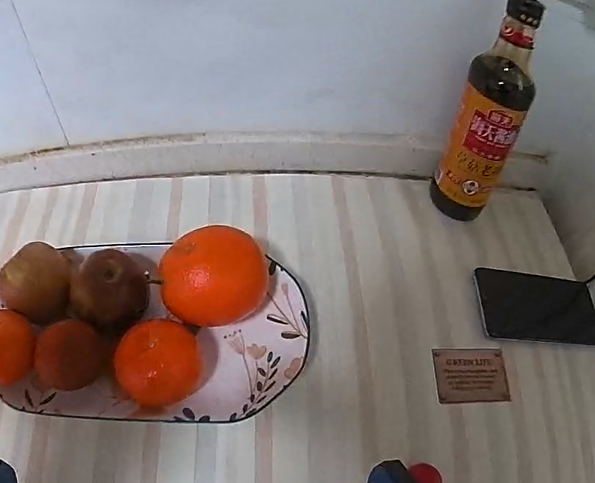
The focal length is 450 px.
The distance between the lens and the point at <262, 150> is 465 mm.
Looking at the plate @ <284, 345> and the tabletop @ <378, 295>, the camera sits closer to the plate.
The depth of the point at <298, 259> is 420 mm.
The camera sees the point at <513, 469> at a depth of 319 mm.
The tabletop @ <378, 295> lies at a distance from the plate @ <284, 345> of about 106 mm.
